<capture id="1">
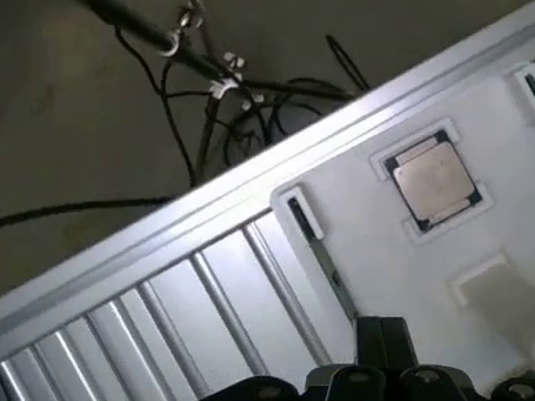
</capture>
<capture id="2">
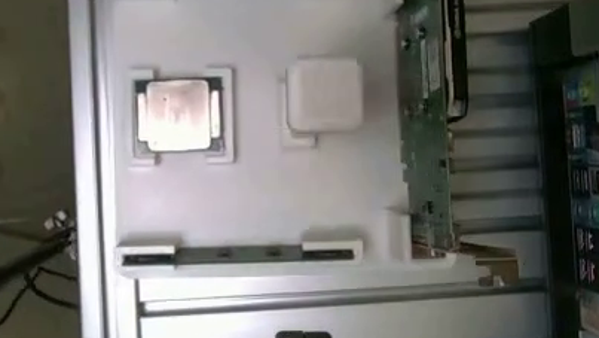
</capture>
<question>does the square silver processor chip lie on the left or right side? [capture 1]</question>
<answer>Right</answer>
